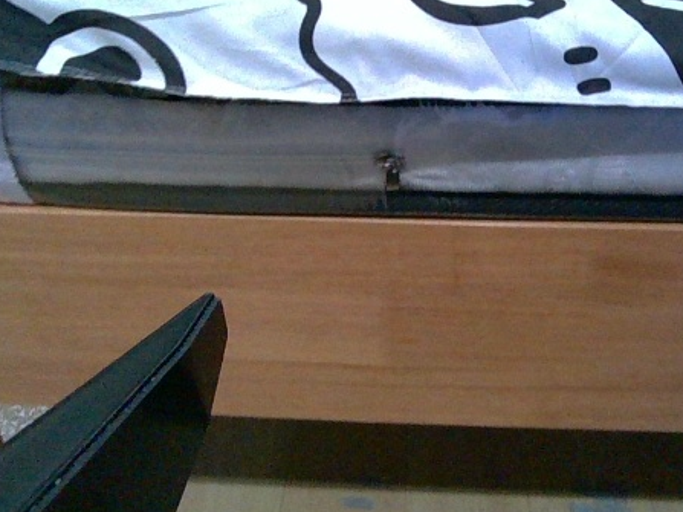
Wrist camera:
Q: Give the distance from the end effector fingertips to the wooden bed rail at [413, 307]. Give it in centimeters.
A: 22.6 cm.
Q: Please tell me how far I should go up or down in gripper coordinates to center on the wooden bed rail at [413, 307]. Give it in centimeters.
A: 14.5 cm down.
